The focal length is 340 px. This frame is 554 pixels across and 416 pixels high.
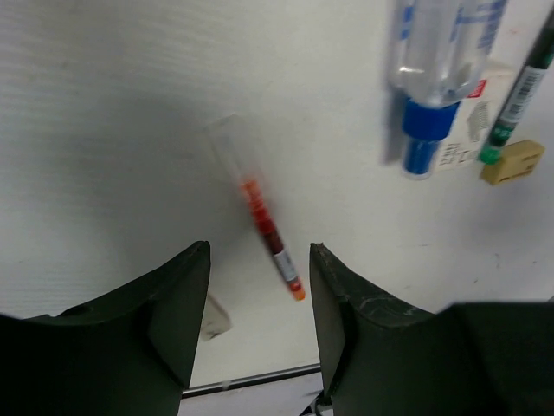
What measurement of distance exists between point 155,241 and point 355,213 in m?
0.116

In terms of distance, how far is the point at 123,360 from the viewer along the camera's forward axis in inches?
2.54

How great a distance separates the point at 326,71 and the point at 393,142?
0.062 m

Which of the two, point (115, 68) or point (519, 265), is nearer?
point (115, 68)

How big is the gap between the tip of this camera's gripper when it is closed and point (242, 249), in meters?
0.044

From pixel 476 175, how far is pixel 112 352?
0.241 meters

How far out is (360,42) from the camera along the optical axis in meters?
0.139

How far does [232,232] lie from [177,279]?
0.081 metres

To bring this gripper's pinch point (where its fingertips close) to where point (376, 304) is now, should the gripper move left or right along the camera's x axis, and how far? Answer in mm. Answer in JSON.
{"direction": "right", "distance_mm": 30}

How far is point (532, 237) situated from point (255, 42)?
336 mm

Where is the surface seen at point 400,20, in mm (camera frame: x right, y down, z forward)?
(53, -78, 138)

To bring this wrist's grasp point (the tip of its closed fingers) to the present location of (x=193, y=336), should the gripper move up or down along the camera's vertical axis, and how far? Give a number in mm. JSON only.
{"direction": "down", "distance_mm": 28}

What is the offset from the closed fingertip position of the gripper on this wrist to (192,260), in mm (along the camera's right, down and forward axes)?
(-22, 0, -31)

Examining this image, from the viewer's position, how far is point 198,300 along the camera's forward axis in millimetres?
127

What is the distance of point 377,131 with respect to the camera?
0.172 m

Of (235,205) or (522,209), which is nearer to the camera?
(235,205)

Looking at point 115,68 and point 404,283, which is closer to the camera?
point 115,68

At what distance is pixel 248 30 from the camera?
122 mm

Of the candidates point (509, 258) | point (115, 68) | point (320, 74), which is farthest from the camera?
point (509, 258)

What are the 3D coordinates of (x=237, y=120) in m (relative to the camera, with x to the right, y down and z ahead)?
(-0.014, -0.038, 0.142)

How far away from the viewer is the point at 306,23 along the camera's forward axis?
0.417 feet

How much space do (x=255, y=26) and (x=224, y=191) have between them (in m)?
0.072

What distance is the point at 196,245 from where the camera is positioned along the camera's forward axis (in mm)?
138

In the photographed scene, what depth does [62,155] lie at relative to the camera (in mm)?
126

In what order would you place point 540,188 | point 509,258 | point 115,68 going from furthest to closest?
point 509,258, point 540,188, point 115,68

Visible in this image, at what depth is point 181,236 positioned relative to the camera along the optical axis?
0.558 feet

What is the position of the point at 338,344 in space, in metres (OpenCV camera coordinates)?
(0.017, 0.032, 0.082)
